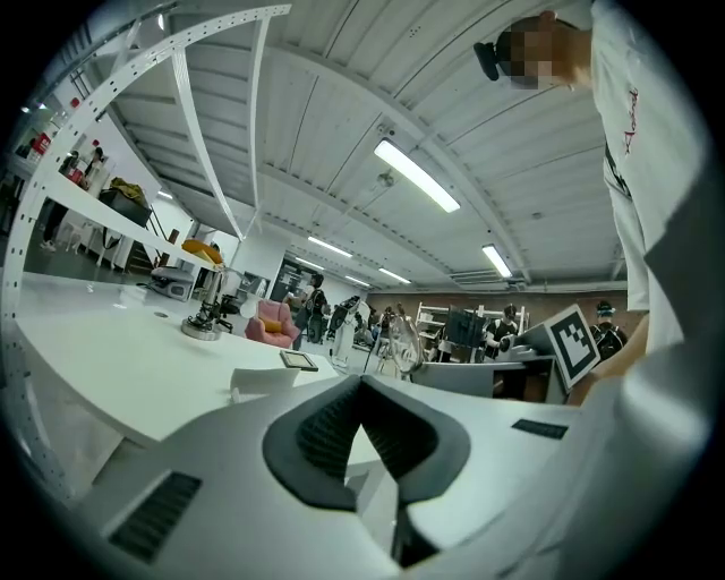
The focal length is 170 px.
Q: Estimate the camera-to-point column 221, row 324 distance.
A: 8.5 feet
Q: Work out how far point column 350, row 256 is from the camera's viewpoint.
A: 14.4 feet
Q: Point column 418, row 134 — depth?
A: 4.0 feet
